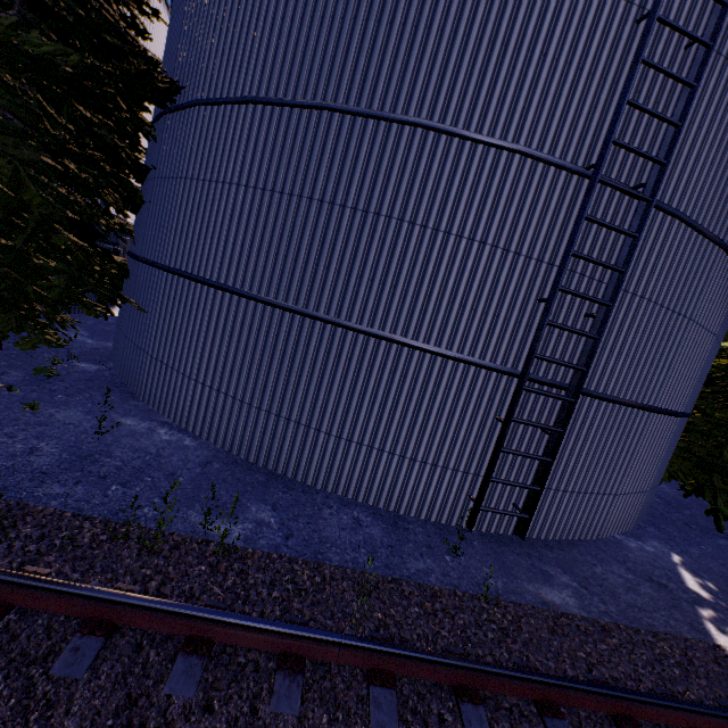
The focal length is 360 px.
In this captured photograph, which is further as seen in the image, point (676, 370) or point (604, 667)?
point (676, 370)

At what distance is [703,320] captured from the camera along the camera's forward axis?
6910 millimetres

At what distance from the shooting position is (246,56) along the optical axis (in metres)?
6.11

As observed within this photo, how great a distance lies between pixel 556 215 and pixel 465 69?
243cm

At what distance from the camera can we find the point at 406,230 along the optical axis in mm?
5496

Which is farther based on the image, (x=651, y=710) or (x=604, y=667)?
(x=604, y=667)

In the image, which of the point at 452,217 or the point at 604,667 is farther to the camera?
the point at 452,217

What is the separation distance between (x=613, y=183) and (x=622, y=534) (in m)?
7.11

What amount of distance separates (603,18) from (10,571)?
29.8ft

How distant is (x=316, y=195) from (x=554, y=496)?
656 centimetres

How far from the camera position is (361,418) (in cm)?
595

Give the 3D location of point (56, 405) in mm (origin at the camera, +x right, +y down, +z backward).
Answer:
(-5445, 735, -6441)

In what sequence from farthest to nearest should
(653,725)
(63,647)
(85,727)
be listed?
(653,725)
(63,647)
(85,727)

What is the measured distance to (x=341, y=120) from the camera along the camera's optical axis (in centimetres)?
552

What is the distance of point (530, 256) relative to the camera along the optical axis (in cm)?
552

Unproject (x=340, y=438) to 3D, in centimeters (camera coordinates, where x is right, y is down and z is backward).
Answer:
(-39, 123, -603)

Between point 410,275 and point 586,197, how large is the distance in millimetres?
2633

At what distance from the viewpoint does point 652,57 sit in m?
5.14

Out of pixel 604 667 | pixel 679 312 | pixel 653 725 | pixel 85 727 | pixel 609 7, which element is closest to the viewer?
pixel 85 727

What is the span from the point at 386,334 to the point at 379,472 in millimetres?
2292

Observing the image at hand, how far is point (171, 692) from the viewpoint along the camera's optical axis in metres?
2.61

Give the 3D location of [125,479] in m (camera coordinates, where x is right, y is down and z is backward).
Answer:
(-3.28, 1.59, -5.01)

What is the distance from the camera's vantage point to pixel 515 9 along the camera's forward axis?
4.99 m
